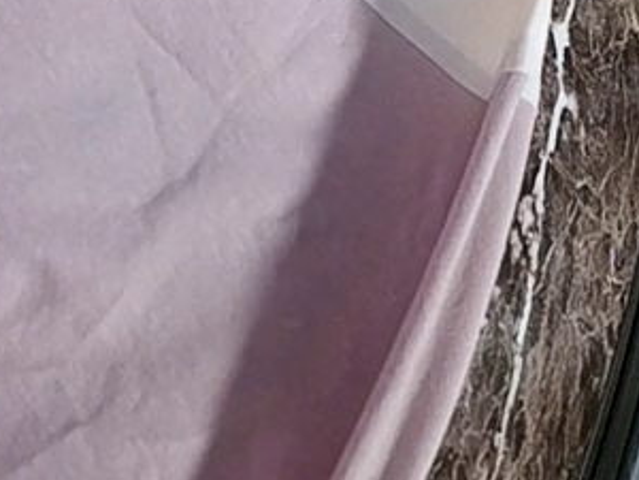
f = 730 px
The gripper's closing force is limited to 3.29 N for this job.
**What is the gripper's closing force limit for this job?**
The closing force limit is 3.29 N.

**From the camera's viewpoint, is the surface at (47, 82) closer in than the surface at (224, 13)? Reply YES or NO.**
YES.

**I'm trying to figure out how much farther back the surface at (567, 210) is than the surface at (463, 342). Any idea? (Unit: cm)**
12.2 centimetres.

**Assess if the surface at (288, 133) is at a larger distance from the camera than the pink cloth seen at (24, 235). Reply YES or NO.**
YES.

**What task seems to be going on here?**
It looks like a piece of fabric is being handled, perhaps to fold or straighten it.

**How far off is the surface at (301, 97) from whoever took this picture? (Unit: cm)**
15.2 centimetres.

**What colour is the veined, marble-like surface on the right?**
Brown with white veins

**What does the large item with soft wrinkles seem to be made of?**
It seems to be made of soft woven or knitted fabric.

